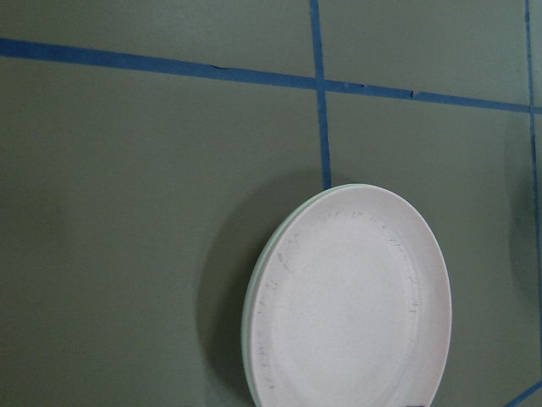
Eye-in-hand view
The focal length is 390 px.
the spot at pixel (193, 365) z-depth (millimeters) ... 279
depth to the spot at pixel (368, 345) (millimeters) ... 357
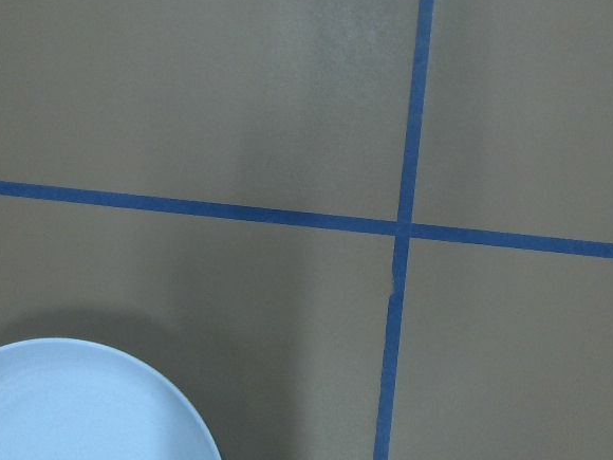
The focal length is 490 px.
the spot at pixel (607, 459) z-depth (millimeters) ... 325
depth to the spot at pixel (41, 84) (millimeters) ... 351
